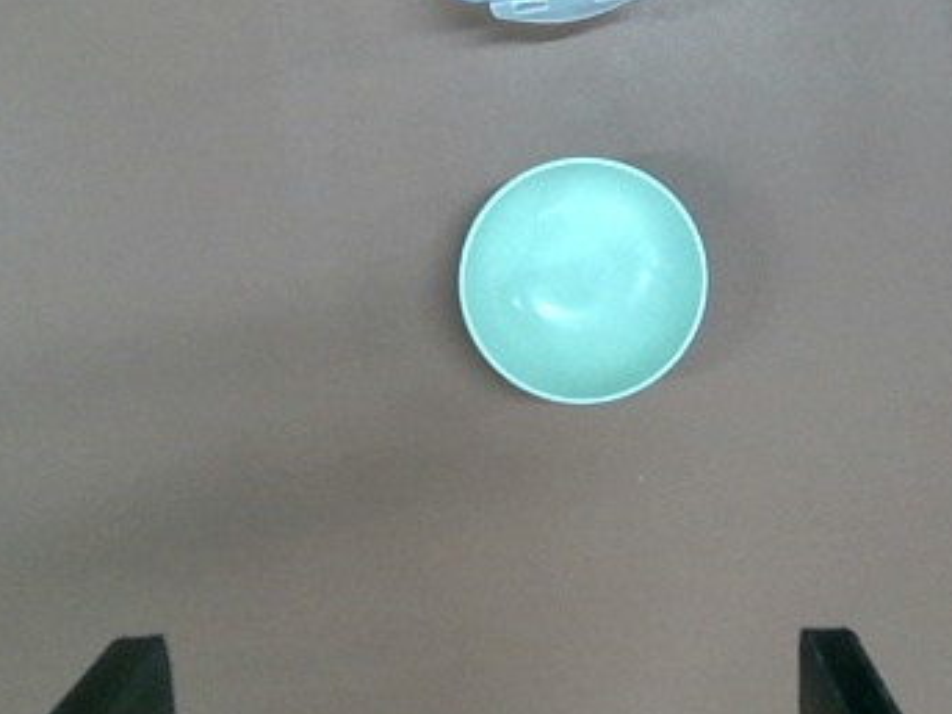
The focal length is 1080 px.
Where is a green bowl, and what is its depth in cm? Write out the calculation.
Position in the image: (585, 283)
Edges: (460, 280), (707, 280)
Span in pixels = 707 - 460 = 247 px
True span ≈ 13.8 cm
Depth = focal length × true span / span in pixels = 1080 × 13.8 / 247 = 60.3 cm
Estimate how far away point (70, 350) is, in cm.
62.4
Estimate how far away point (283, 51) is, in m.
0.606
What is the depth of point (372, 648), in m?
0.651
